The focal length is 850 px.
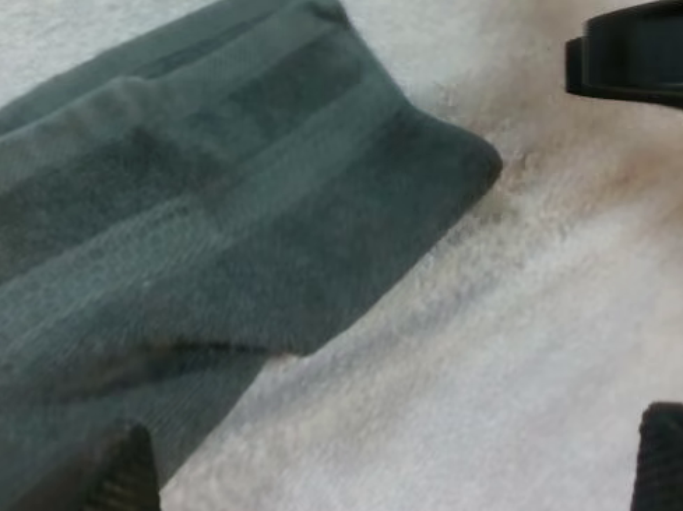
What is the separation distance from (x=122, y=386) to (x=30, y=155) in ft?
0.299

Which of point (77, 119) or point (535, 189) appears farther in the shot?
point (535, 189)

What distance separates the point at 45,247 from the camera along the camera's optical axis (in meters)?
0.306

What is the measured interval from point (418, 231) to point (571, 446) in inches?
4.73

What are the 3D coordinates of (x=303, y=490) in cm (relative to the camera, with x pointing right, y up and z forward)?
(-1.4, -8.8, 31.9)

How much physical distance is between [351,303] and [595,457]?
0.139m

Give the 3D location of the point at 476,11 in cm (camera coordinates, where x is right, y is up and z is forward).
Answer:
(7.3, 13.1, 45.6)

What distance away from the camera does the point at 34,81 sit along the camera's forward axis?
325mm

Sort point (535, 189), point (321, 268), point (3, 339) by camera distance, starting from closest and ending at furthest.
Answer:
point (3, 339) < point (321, 268) < point (535, 189)

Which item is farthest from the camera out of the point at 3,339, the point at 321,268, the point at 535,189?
the point at 535,189

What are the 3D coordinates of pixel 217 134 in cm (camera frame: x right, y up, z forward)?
(-5.1, 5.0, 35.3)

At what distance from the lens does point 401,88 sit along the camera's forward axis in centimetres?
41.2

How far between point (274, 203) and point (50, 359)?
0.110m

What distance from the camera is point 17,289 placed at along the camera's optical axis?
11.69 inches

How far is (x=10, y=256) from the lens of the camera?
30.0 cm

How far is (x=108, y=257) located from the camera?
0.315m

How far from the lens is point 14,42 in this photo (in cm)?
32.7

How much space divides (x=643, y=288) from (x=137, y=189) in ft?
0.875

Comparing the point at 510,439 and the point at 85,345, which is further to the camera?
the point at 510,439

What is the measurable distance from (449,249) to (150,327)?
0.146 m

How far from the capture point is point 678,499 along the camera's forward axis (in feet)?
0.290

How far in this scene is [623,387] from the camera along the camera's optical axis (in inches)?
16.30

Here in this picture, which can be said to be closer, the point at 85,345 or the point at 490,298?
the point at 85,345
